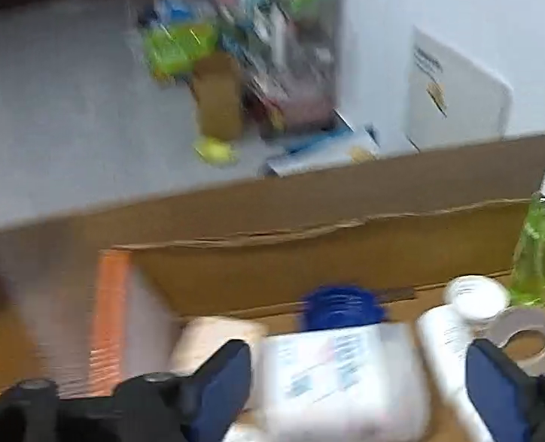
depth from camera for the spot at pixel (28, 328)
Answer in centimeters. 36.8cm
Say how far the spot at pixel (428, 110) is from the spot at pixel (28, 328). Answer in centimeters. 124.5cm
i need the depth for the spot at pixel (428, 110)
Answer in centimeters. 140.8cm
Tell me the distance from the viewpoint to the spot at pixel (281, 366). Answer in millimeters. 285mm
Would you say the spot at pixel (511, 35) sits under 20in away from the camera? nope
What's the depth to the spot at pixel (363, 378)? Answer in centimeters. 27.3cm
